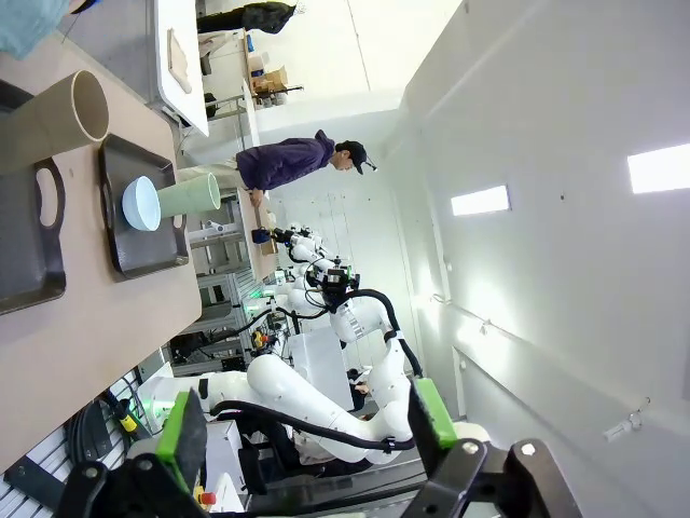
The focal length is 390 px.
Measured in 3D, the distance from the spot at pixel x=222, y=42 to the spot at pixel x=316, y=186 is 249.0 centimetres.
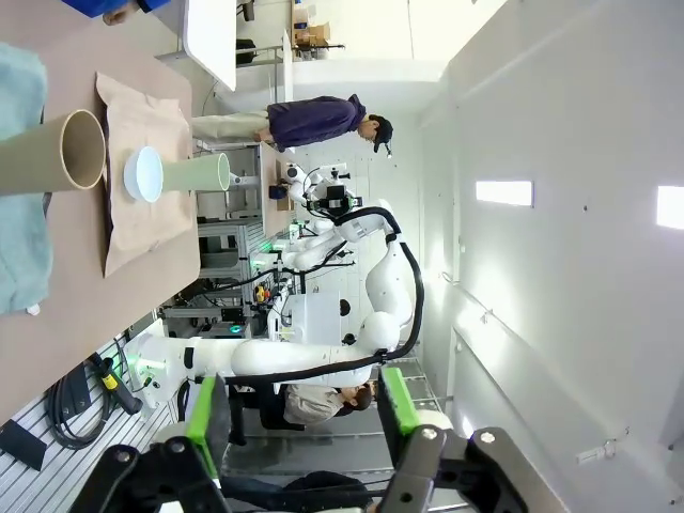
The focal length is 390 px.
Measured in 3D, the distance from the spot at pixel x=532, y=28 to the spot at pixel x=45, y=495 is 332.8 centimetres.
